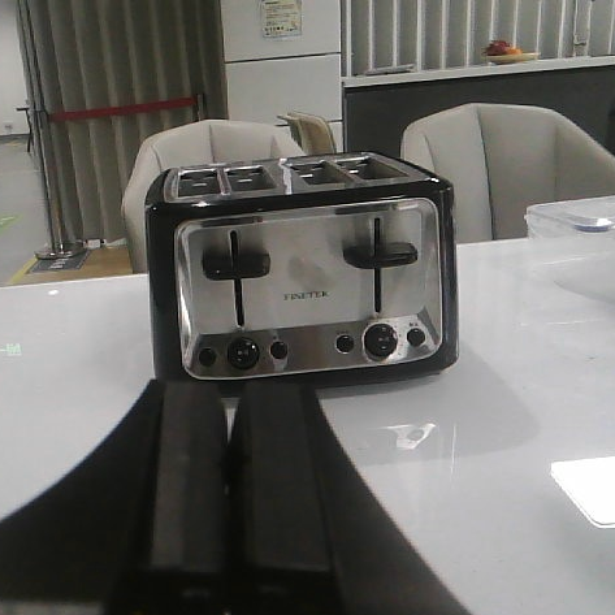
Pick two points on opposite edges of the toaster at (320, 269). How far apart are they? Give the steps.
True size ≈ 24.9 cm
Opposite edges: (148, 279), (454, 263)
Size in pixels = sqrt((454 - 148)^2 + (279 - 263)^2) = 306 px
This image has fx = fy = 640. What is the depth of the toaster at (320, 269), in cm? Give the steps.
Distance = focal length * true size / size in pixels = 640 * 24.9 / 306 = 52.1 cm
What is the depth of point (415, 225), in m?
0.51
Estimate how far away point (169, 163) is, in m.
1.47
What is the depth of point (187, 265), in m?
0.51
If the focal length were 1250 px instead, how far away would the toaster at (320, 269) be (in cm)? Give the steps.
Distance = focal length * true size / size in pixels = 1250 * 24.9 / 306 = 101.7 cm
